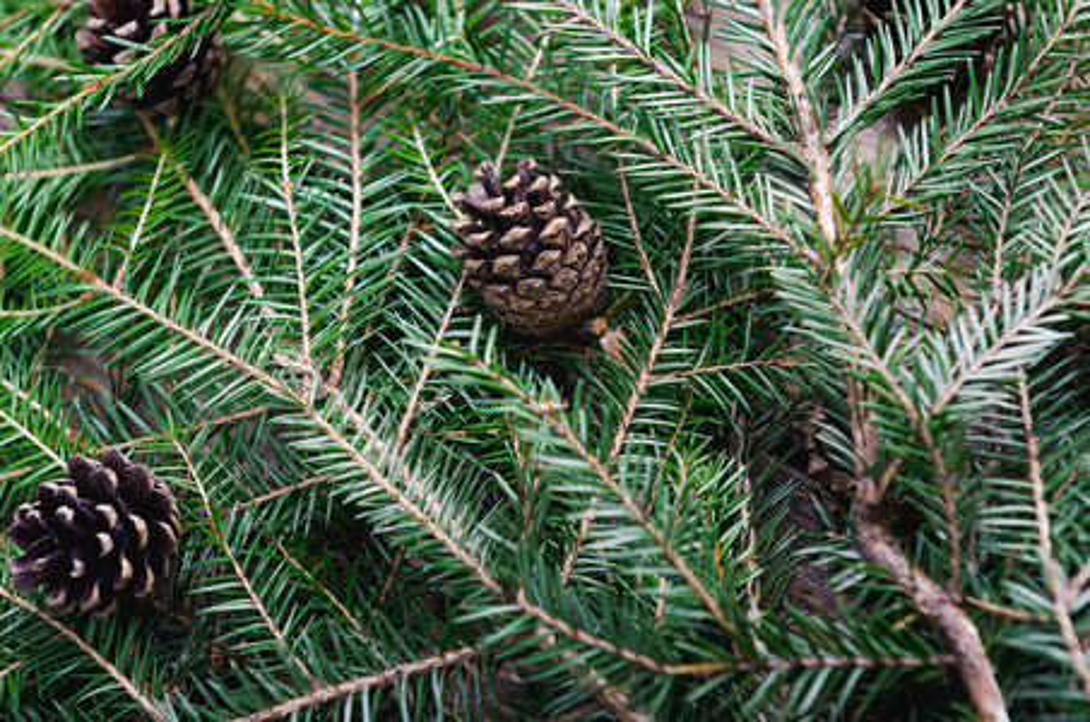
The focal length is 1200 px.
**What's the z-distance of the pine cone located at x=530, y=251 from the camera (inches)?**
The depth is 13.2 inches.

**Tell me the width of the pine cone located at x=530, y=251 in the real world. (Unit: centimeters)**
About 3.7 centimeters.

